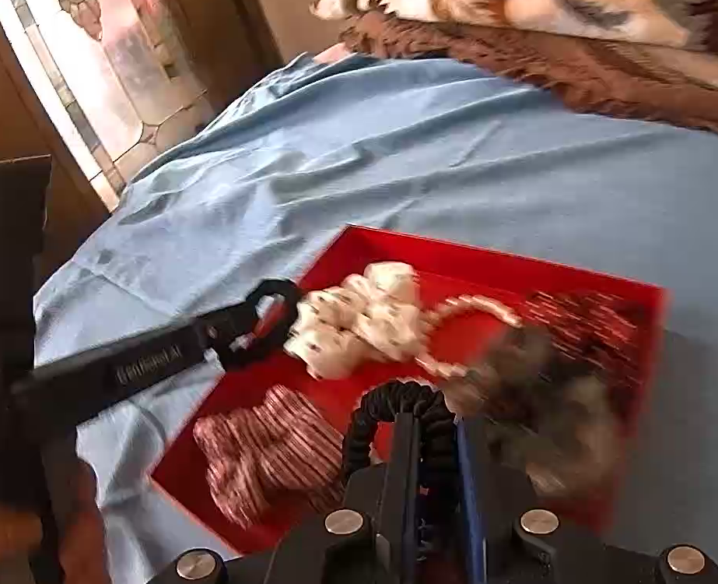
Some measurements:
When the spot at (81, 489) and the spot at (507, 551) are compared by distance to the camera, the closer is the spot at (507, 551).
From the viewpoint of this photo, the spot at (291, 243) is 43.3 centimetres away.
As for the spot at (394, 192) and the spot at (482, 266), the farther away is the spot at (394, 192).
